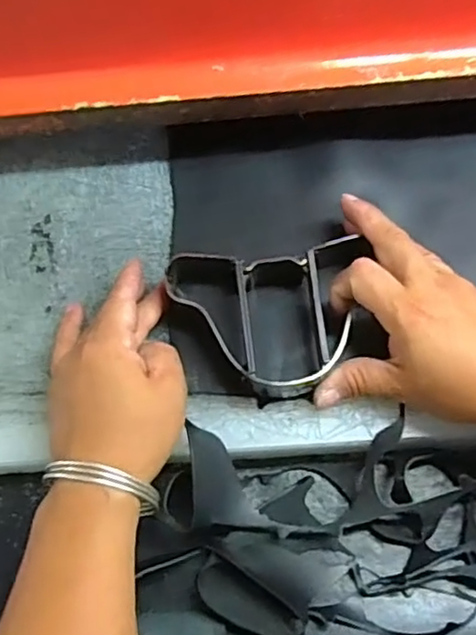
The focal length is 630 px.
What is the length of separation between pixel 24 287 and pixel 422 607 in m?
0.327

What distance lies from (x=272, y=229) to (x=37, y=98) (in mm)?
174

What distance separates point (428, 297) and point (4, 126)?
0.972ft

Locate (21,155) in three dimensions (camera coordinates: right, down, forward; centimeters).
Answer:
(-16.2, -12.1, 47.4)

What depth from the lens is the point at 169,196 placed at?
45.6 centimetres

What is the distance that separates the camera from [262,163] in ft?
1.521

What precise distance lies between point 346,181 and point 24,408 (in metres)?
0.268

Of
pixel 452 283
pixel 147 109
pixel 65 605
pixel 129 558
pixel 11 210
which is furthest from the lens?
pixel 11 210

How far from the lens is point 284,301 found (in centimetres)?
41.8

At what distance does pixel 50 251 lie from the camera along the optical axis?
44.7 centimetres

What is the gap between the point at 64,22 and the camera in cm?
36.9

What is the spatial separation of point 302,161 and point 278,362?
15.7cm

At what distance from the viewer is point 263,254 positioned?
42.4 centimetres

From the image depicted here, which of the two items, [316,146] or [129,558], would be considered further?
[316,146]

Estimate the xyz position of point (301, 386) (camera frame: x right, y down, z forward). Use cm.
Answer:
(3.8, 4.1, 37.8)

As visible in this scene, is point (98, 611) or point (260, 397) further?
point (260, 397)

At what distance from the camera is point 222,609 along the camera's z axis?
0.366 m

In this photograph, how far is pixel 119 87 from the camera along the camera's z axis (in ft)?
1.316

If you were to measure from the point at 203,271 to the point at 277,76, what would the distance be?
0.136 m

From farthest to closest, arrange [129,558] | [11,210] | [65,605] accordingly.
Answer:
[11,210] > [129,558] > [65,605]

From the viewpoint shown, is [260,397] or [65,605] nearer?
[65,605]

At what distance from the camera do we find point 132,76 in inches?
15.65

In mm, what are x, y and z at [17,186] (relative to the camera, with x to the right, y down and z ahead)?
(-162, -96, 466)
